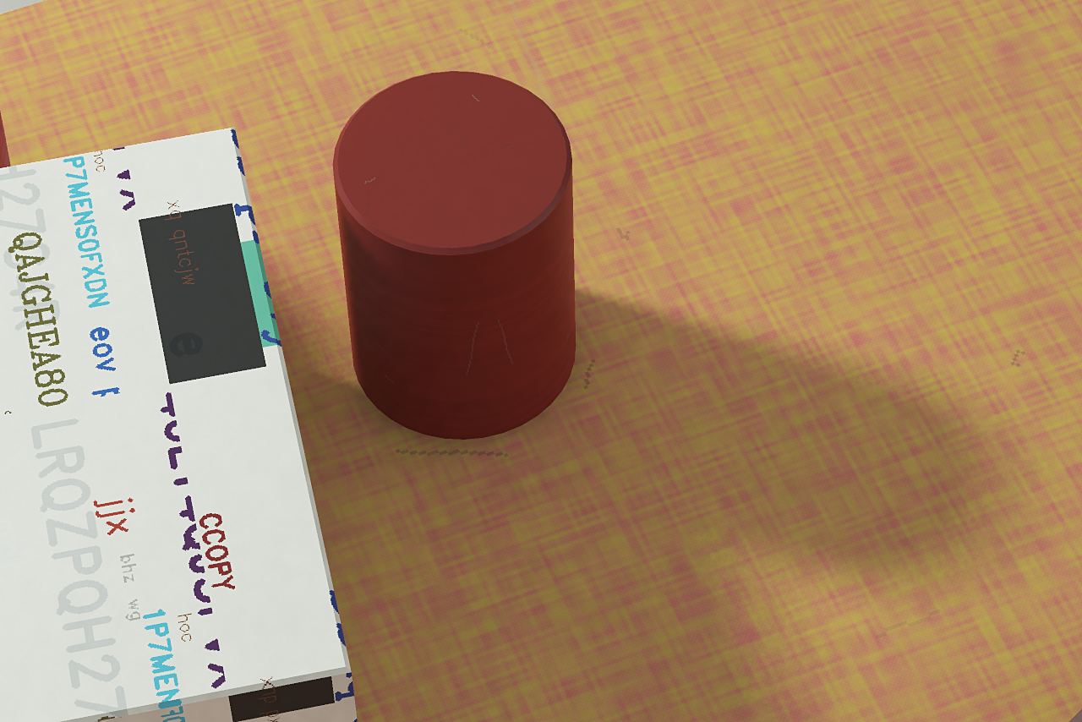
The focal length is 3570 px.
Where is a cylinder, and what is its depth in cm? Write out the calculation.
Pixel: (457, 253)
Endpoints: (450, 71), (460, 438)
Apparent size = √((460 − 450)² + (438 − 71)²) = 367 px
Actual size ≈ 7.4 cm
Distance = focal length × actual size / apparent size = 3570 × 7.4 / 367 = 72.0 cm
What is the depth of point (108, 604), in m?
0.605
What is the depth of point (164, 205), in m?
0.657
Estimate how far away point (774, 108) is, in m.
0.762
